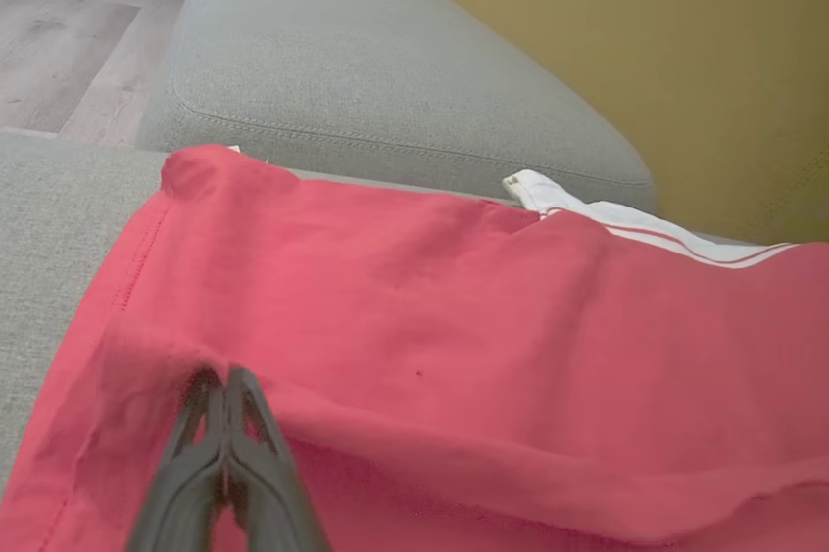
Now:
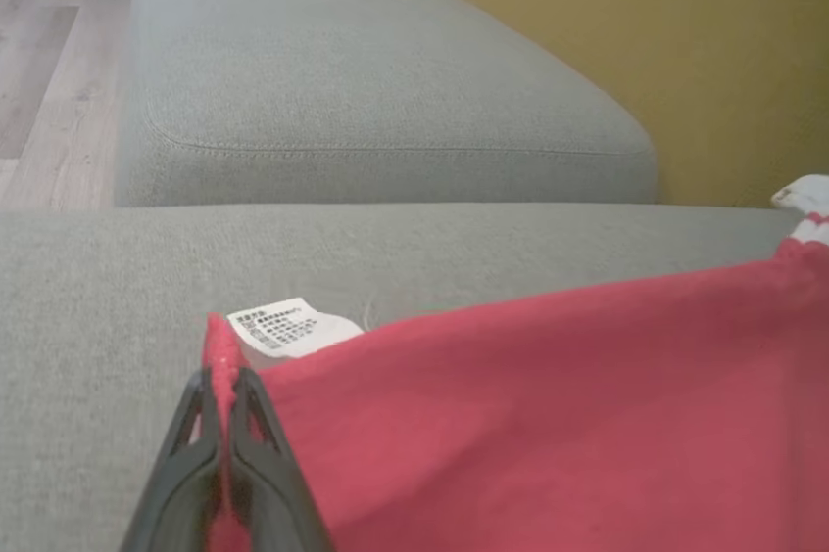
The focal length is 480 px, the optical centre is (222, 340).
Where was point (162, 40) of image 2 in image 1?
[200, 27]
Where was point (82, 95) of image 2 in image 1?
[128, 86]
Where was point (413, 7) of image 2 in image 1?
[443, 30]
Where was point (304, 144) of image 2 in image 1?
[310, 127]
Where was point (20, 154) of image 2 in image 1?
[59, 129]
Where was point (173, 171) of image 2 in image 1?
[186, 137]
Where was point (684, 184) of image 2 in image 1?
[681, 223]
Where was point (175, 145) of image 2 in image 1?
[191, 113]
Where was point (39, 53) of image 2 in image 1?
[95, 43]
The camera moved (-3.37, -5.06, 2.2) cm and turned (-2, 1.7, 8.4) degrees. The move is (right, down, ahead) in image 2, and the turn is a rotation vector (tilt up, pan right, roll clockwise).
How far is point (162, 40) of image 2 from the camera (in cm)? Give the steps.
Same point in image 1: (200, 27)
Lens distortion: small
With the camera's turn undone = (200, 27) rotated by (2, -1.7, -8.4) degrees = (137, 9)
Parallax in y = 9 - 40 = -31 px
Pixels from centre = 9 - 340 = -331 px
Depth = (focal length · move down - pixels from centre · move ahead) / parallax = (480 · (-5.06) - (-331) · 2.2) / (-31) = (-2428.8 - (-728.2)) / (-31) = -1700.6 / (-31) = 54.9 cm
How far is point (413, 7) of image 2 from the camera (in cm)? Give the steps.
Same point in image 1: (443, 30)
Lens distortion: too large to triangulate
Depth ≈ 61.8 cm
